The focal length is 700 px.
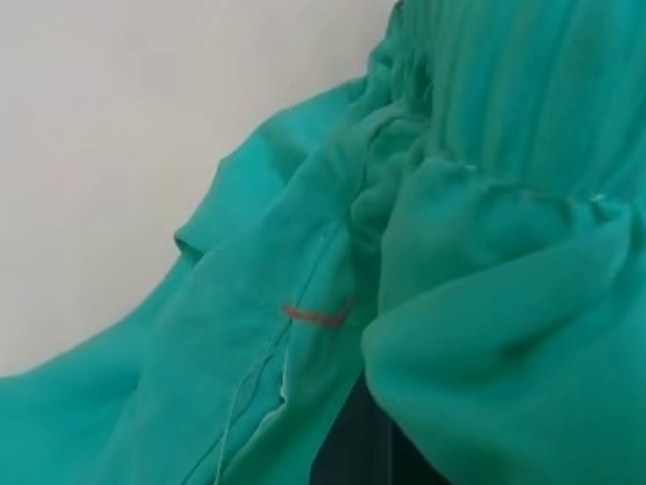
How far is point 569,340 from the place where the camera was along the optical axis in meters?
0.059

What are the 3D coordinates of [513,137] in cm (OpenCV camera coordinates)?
(1.7, -0.9, 6.2)

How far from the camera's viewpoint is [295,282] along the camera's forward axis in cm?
10.2

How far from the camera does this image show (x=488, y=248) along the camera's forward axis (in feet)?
0.202

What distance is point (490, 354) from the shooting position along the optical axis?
6.0cm

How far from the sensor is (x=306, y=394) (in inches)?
3.70

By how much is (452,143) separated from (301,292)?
0.042m

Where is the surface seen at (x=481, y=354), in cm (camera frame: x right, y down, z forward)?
(1.4, 1.0, 6.1)

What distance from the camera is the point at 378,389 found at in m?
0.064

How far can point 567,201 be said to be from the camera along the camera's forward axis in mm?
60

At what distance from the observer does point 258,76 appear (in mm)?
270

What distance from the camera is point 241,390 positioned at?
0.327ft

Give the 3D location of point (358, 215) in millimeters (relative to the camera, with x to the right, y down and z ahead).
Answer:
(5, -4, 96)
